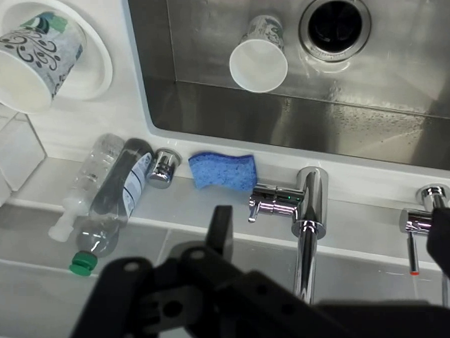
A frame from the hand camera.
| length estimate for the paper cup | 12 cm |
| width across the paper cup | 8 cm |
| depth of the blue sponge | 62 cm |
